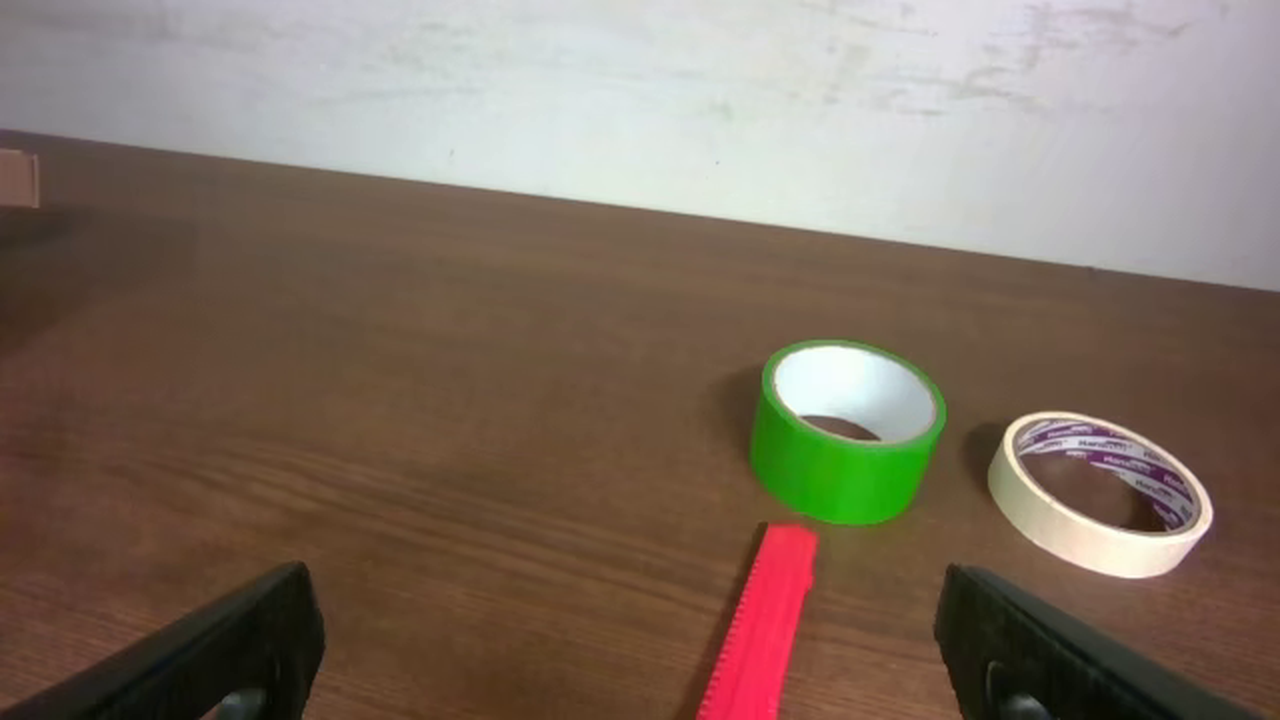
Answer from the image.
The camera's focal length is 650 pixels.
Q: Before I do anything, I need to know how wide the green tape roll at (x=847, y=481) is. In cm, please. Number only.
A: 8.0
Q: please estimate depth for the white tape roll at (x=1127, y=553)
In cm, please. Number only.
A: 28.8
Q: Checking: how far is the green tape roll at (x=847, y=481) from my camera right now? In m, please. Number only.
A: 0.302
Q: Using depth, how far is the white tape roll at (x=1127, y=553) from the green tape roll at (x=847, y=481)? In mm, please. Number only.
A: 127
